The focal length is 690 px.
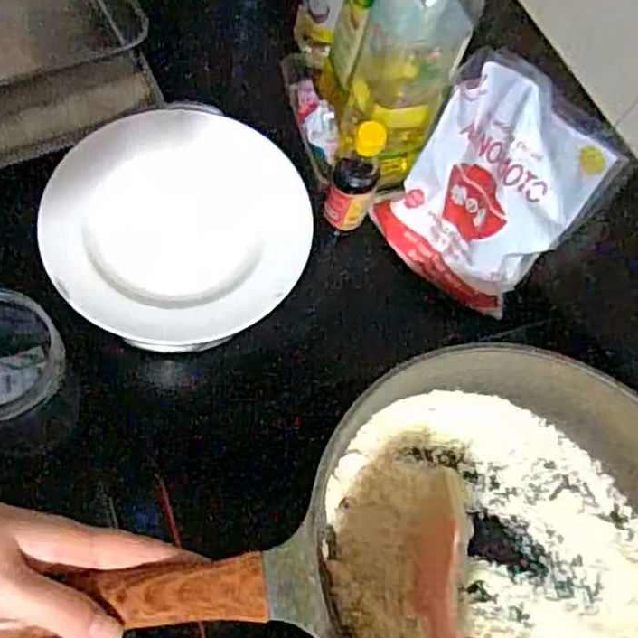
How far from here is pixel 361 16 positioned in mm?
621

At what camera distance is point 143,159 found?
22.39 inches

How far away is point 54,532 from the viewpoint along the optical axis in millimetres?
323

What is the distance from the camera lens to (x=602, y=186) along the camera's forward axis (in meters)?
0.542

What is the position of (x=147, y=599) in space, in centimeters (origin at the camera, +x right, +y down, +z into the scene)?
(-8.5, 13.6, 33.8)

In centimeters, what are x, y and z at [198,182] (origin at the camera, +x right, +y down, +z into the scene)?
(-10.4, -11.7, 57.2)

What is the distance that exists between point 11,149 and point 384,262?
0.382 metres

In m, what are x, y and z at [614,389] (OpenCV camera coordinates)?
(0.176, 0.041, 0.473)

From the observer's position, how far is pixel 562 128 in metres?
0.547

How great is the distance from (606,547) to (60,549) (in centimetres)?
33.6

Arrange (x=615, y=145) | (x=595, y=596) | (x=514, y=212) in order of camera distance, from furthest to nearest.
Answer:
(x=514, y=212) > (x=615, y=145) > (x=595, y=596)

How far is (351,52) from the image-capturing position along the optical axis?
0.657 metres

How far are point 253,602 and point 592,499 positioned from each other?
24.4 cm

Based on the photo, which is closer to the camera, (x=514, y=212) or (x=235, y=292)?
(x=235, y=292)

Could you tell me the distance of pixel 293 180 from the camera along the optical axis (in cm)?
57.4

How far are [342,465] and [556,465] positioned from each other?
14.6 centimetres

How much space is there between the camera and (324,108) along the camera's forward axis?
0.679m

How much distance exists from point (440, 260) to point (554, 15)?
21.9cm

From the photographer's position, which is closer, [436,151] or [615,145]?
[615,145]

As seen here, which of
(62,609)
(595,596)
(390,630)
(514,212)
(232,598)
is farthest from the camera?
(514,212)

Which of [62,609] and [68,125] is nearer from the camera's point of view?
[62,609]

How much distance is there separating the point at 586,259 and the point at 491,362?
6.65 inches

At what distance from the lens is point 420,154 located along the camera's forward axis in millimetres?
649
